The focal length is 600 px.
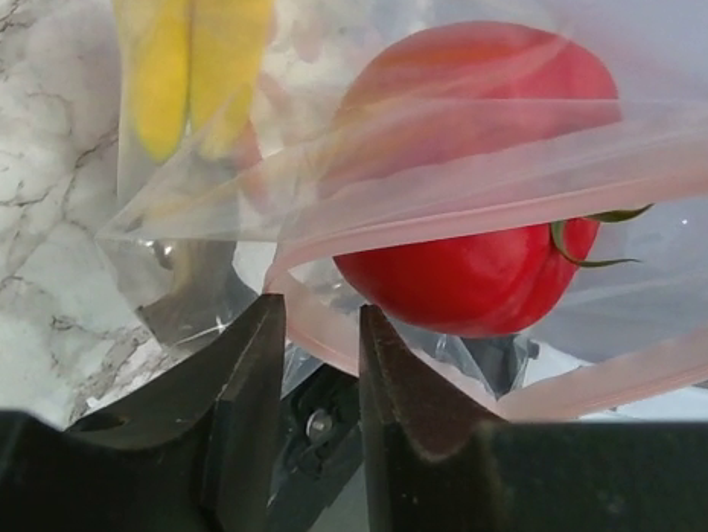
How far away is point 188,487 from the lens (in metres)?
0.06

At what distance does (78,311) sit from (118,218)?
59 millimetres

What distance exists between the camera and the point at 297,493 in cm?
48.6

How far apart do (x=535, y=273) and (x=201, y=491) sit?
0.11 metres

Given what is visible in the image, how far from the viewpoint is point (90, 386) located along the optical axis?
13.48 inches

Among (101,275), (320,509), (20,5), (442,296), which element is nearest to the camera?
(442,296)

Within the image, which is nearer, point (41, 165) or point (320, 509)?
point (41, 165)

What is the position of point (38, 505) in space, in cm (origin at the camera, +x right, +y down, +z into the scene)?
(-2.0, 1.5, 3.8)

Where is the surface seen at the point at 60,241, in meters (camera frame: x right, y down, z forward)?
(-0.161, -0.013, 0.322)

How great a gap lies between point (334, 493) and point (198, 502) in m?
0.49

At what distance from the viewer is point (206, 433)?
75 mm

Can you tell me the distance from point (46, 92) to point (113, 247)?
9.3cm

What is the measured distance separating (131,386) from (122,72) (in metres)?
0.19

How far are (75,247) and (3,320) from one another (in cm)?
5.3

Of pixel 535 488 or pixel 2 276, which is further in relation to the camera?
pixel 2 276

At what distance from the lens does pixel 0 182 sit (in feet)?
0.97

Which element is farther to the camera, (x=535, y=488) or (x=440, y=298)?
(x=440, y=298)

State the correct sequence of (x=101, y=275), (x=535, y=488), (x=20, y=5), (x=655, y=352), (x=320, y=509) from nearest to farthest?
(x=535, y=488)
(x=655, y=352)
(x=20, y=5)
(x=101, y=275)
(x=320, y=509)

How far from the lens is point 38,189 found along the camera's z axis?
311 millimetres

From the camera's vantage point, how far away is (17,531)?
0.04m

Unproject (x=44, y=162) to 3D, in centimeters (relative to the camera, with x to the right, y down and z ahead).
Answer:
(-16.6, -5.5, 31.2)

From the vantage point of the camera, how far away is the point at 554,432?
0.112 feet

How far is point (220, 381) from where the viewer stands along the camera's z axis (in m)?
0.09
